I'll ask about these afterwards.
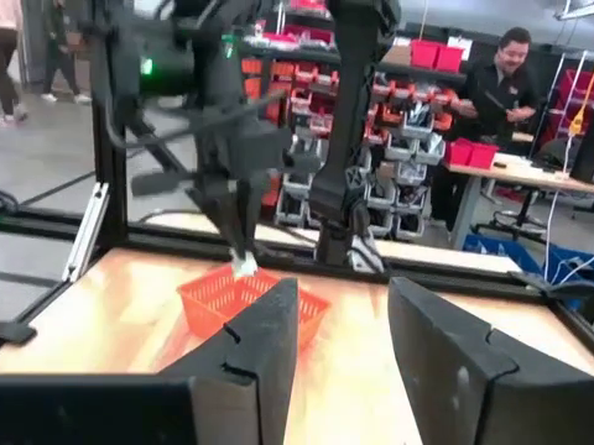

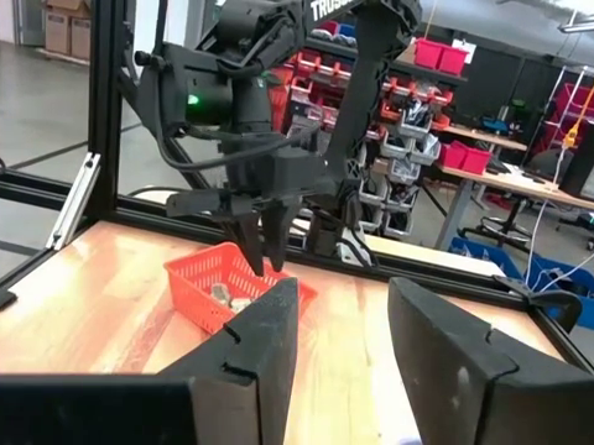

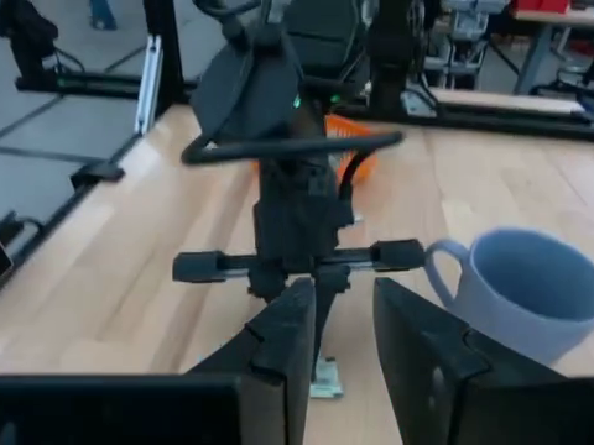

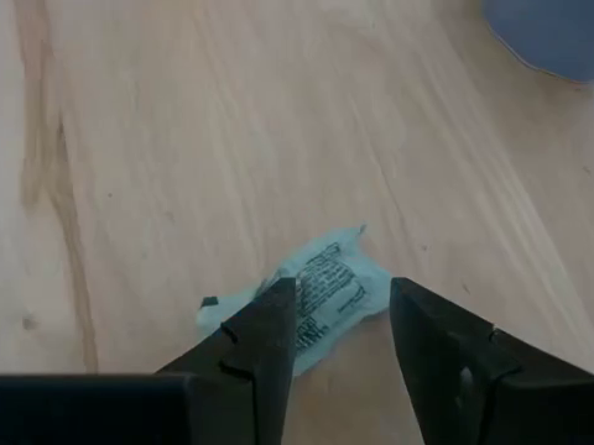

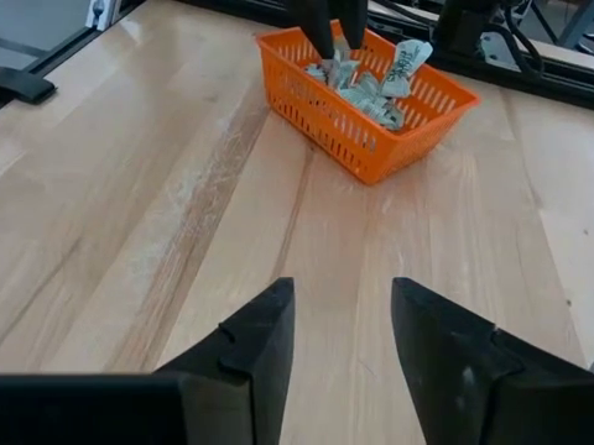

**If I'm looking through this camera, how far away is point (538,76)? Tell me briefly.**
Around 0.45 metres.

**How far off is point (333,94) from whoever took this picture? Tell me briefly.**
Maybe 0.28 metres.

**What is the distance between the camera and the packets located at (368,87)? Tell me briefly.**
Looks like 0.35 metres.

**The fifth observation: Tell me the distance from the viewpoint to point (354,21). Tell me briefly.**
That's 0.29 metres.

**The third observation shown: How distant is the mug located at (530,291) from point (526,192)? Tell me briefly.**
Around 0.26 metres.

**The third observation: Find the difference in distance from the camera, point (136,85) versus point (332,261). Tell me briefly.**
0.41 metres.

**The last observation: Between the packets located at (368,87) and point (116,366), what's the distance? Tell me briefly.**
That's roughly 0.29 metres.

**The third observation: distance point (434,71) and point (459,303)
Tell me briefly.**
Roughly 2.05 metres in a straight line.

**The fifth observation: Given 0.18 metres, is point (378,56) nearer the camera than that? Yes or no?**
No

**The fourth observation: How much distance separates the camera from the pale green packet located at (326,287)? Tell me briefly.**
Approximately 0.11 metres.

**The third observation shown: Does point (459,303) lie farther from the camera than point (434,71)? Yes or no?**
No

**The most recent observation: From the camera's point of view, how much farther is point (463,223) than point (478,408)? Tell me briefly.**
Just about 0.23 metres.

